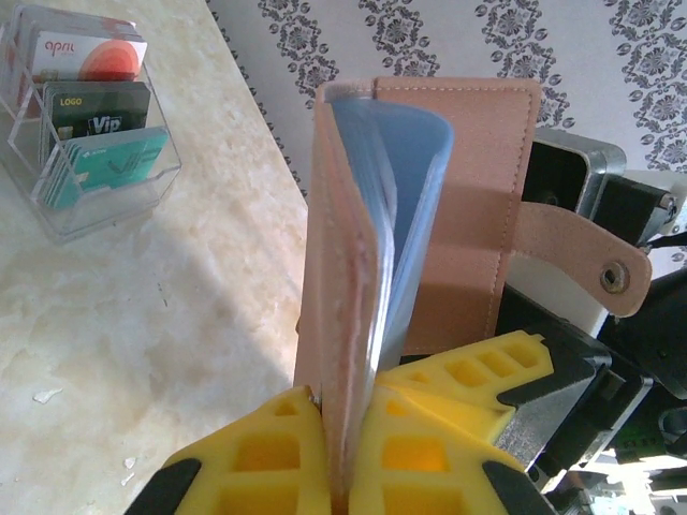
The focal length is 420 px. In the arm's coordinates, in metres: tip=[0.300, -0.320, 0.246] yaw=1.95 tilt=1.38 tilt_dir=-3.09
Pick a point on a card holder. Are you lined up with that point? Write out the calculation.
Card holder: pixel (111, 204)
Where the gripper would land if lowered vertically: left of the picture
Offset right in the picture ≈ 0.012 m
Offset up in the picture ≈ 0.212 m
Picture right, in the arm's axes = (cos(yaw), sin(yaw)) = (cos(1.95), sin(1.95)) = (-0.370, 0.929)
Picture up, in the arm's axes = (-sin(yaw), cos(yaw)) = (-0.929, -0.370)
Move = offset right × picture right + offset up × picture up = 0.012 × (-0.370, 0.929) + 0.212 × (-0.929, -0.370) = (-0.201, -0.067) m
New position = tip + move = (0.300, -0.320) + (-0.201, -0.067) = (0.099, -0.387) m
Length of the move = √((-0.201)² + (-0.067)²) = 0.212 m
Lined up (within 0.02 m)? 0.212 ≥ 0.02, so no
